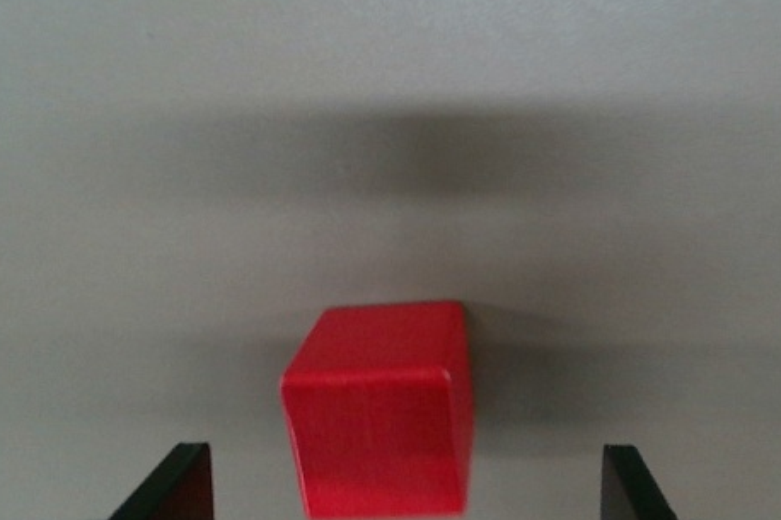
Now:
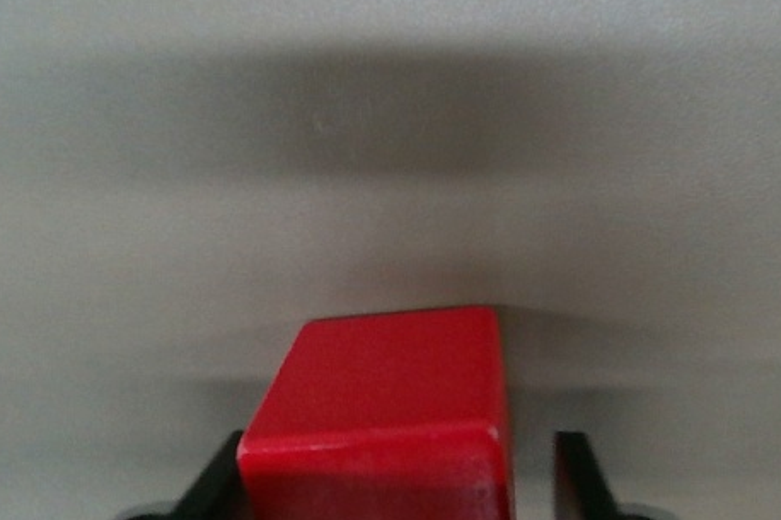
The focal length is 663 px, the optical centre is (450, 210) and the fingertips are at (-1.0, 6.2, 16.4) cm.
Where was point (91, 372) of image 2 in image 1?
[163, 341]
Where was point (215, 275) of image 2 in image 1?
[261, 272]
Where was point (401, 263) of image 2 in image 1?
[400, 268]
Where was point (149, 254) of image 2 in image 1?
[214, 256]
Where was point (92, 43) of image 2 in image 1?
[189, 109]
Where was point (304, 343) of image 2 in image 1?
[324, 321]
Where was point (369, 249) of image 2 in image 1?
[376, 257]
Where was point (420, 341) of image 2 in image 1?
[408, 321]
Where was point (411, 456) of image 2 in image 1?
[396, 388]
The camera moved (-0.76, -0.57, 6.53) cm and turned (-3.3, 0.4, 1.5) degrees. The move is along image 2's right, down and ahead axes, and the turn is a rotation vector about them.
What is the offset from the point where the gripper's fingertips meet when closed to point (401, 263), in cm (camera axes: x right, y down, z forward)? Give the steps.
Same point in image 1: (400, 268)
Lens distortion: small
Without the rotation = (400, 268) rotated by (3.3, -0.4, -1.5) degrees = (397, 231)
Shift in y = 231 − 263 = -32 px
Pixels from centre = 231 − 210 = 21 px
Depth = (focal length × move down − pixels from centre × move ahead) ÷ shift = (663 × (-0.57) − 21 × 6.53) ÷ (-32) = (-377.91 − 137.13) ÷ (-32) = -515.04 ÷ (-32) = 16.1 cm
Right of the camera = (x − centre x) × depth ÷ focal length = (401 − 450) × 16.1 ÷ 663 = -1.2 cm
Down from the camera = (y − centre y) × depth ÷ focal length = (263 − 210) × 16.1 ÷ 663 = 1.3 cm
Offset = (right, down, depth) − fingertips = (-1.2, 1.3, 16.1) − (-1.0, 6.2, 16.4) = (-0.2, -4.9, -0.3) cm
If I closed now, would that point be between the fingertips? no
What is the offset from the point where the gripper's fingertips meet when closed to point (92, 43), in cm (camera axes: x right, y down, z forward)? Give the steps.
Same point in image 1: (189, 109)
Lens distortion: small
Without the rotation = (189, 109) rotated by (3.3, -0.4, -1.5) degrees = (178, 76)
Shift in x = 178 − 92 = 86 px
Pixels from centre = 178 − 450 = -272 px
Depth = (focal length × move right − pixels from centre × move ahead) ÷ shift = (663 × (-0.76) − (-272) × 6.53) ÷ 86 = (-503.88 − (-1776.16)) ÷ 86 = 1272.28 ÷ 86 = 14.8 cm
Right of the camera = (x − centre x) × depth ÷ focal length = (92 − 450) × 14.8 ÷ 663 = -8.0 cm
Down from the camera = (y − centre y) × depth ÷ focal length = (43 − 210) × 14.8 ÷ 663 = -3.7 cm
Offset = (right, down, depth) − fingertips = (-8.0, -3.7, 14.8) − (-1.0, 6.2, 16.4) = (-7.0, -9.9, -1.6) cm
If I closed now, would that point be between the fingertips? no
